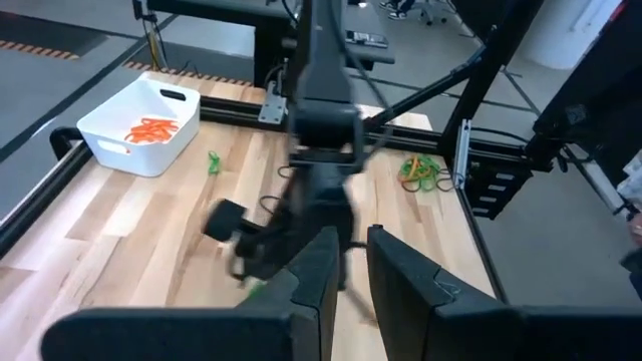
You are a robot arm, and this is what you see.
> Tell me which of point <89, 74> and point <185, 90> is more distant from the lens.
Between point <89, 74> and point <185, 90>, the object deeper in the scene is point <89, 74>.
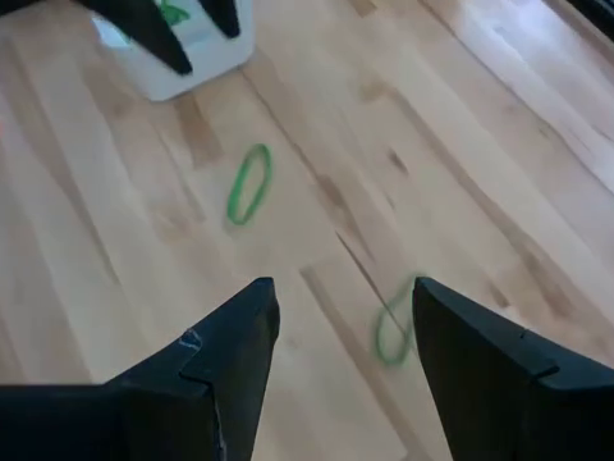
> Tell me which of point <353, 191> and point <110, 369> is more distant from the lens.
Between point <353, 191> and point <110, 369>, the object deeper in the scene is point <353, 191>.
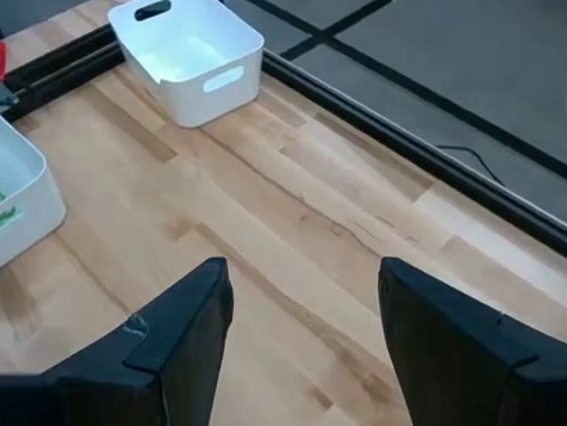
> Tell me which of point <233, 83> and point <301, 58> is more distant from the lens.
Between point <233, 83> and point <301, 58>, the object deeper in the scene is point <301, 58>.
